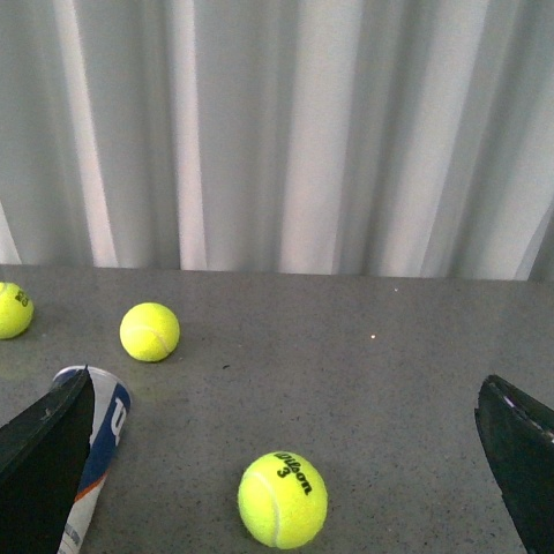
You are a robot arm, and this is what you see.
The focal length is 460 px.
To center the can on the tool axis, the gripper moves 0.127 m to the left and 0.242 m down.
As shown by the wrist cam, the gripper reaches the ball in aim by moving down.
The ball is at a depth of 0.325 m.
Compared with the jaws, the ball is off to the right.
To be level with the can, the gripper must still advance 0.201 m.
